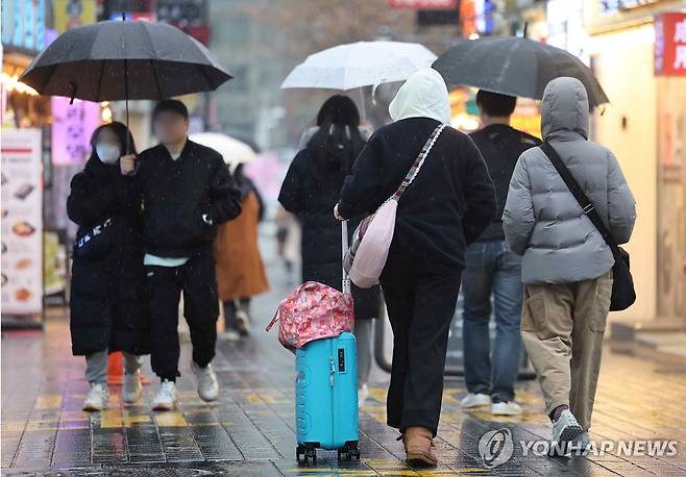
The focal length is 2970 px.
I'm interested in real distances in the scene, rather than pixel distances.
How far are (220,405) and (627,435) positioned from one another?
152 inches

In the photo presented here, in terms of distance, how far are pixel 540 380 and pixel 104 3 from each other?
97.6ft

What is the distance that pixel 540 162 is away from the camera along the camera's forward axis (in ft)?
51.5

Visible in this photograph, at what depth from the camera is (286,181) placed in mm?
18859

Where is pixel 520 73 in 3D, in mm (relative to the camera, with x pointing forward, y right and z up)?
(18422, 1102, 1025)

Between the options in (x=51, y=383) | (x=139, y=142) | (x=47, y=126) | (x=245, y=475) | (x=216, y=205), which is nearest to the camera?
(x=245, y=475)

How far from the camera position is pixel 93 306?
63.0 feet

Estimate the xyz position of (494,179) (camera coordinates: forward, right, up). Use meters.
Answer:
(18.62, 0.95, 0.37)

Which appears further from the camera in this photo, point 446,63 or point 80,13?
point 80,13

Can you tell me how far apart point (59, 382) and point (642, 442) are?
24.9ft

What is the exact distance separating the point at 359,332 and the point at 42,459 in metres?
4.33

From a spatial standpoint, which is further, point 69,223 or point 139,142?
point 139,142

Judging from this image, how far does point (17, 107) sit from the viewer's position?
126 ft

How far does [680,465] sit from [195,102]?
5358 centimetres

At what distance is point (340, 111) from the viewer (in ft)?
62.3

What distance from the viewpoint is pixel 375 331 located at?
22922 millimetres

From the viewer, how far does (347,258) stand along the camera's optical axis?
15320 mm

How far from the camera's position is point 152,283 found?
745 inches

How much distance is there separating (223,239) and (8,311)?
8.31ft

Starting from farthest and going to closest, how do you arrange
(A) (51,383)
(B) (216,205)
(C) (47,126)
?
(C) (47,126)
(A) (51,383)
(B) (216,205)

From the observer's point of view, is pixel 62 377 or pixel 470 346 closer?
pixel 470 346

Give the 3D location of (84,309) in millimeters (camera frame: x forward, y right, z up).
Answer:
(19203, -1668, -462)

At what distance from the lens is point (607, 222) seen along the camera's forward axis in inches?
613
